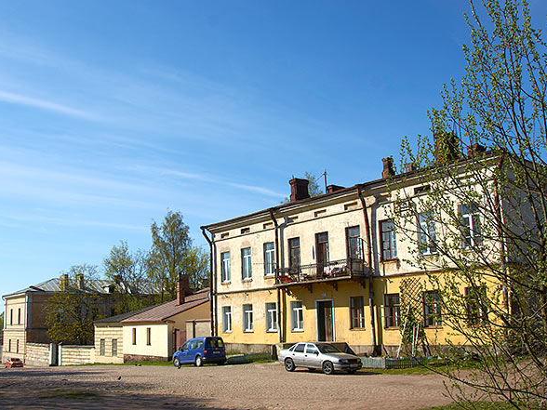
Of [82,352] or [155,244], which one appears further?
[155,244]

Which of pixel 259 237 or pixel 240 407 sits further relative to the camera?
pixel 259 237

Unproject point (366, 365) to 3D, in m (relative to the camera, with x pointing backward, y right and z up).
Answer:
(-23.31, 3.88, -6.76)

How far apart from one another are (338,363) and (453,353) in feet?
46.2

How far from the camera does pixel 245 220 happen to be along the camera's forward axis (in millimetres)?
34390

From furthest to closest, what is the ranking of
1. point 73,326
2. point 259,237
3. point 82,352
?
point 73,326, point 82,352, point 259,237

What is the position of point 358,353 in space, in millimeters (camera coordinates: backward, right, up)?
(-26745, 4099, -7173)

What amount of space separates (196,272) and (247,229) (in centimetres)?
3087

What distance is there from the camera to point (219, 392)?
17171mm

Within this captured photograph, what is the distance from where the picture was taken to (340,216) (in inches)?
1118

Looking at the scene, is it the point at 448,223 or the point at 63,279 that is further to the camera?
the point at 63,279

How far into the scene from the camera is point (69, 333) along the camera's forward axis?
57629 millimetres

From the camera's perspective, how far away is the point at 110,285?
62285 millimetres

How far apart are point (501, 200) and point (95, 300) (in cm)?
6017

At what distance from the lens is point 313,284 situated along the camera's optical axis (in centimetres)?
2921

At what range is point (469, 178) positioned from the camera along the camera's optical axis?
850 cm

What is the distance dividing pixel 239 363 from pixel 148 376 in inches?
278

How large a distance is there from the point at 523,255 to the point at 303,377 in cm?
1409

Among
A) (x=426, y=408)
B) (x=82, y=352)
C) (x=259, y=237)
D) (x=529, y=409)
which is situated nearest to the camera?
(x=529, y=409)

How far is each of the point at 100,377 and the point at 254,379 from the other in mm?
7262

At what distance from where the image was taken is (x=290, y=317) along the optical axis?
31.0 m

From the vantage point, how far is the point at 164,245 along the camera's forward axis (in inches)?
2349

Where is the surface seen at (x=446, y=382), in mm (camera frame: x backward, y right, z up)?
(-16302, 5085, -5211)
